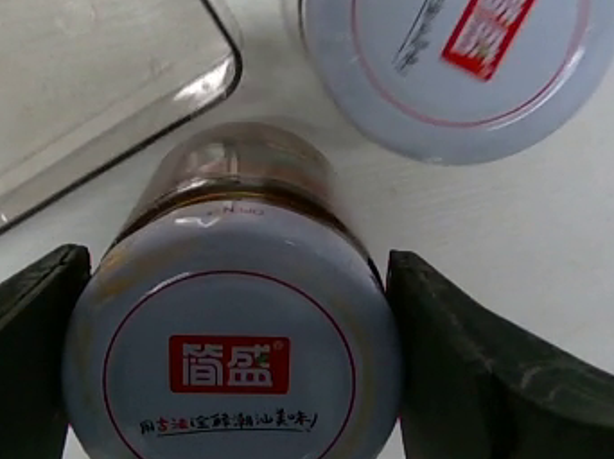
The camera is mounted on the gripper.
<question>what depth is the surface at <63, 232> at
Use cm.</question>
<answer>Depth: 24.1cm.</answer>
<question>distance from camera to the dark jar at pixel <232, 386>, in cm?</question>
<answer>Roughly 11.3cm.</answer>
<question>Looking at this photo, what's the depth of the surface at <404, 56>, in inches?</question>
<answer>The depth is 5.3in.</answer>
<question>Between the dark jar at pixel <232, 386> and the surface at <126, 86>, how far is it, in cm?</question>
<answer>The distance is about 14.0cm.</answer>
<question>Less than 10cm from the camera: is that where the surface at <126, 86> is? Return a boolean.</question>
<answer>False</answer>
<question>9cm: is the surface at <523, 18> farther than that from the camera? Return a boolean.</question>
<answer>True</answer>
